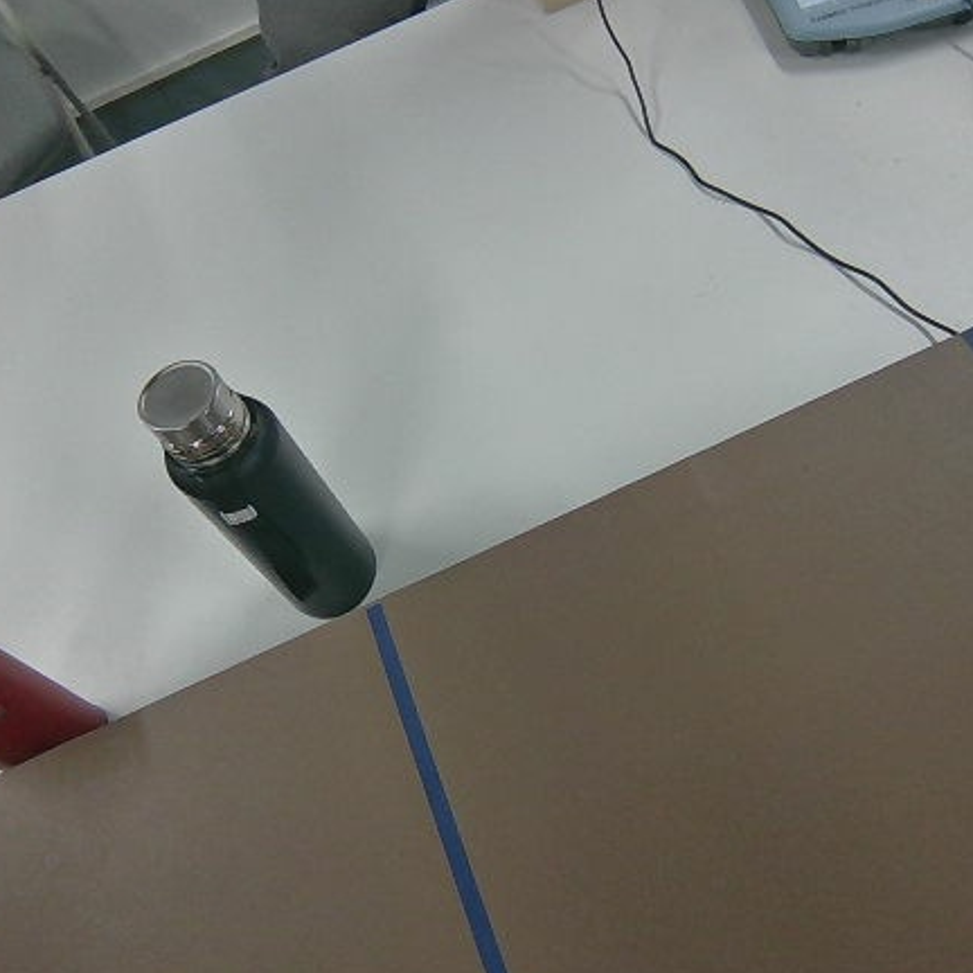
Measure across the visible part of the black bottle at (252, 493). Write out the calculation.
Actual size ≈ 6.5 cm
Edges: (219, 526), (298, 449)
Apparent size = √((298 - 219)² + (526 - 449)²) = 110 px
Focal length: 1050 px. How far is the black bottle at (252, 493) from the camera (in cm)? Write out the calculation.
Distance from the camera = focal length · actual size / apparent size = 1050 · 6.5 / 110 = 62.0 cm
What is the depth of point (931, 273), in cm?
79.7
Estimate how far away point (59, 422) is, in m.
0.890
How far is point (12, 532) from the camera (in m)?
0.838
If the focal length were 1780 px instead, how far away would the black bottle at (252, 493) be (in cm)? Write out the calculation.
Distance from the camera = focal length · actual size / apparent size = 1780 · 6.5 / 110 = 105.2 cm
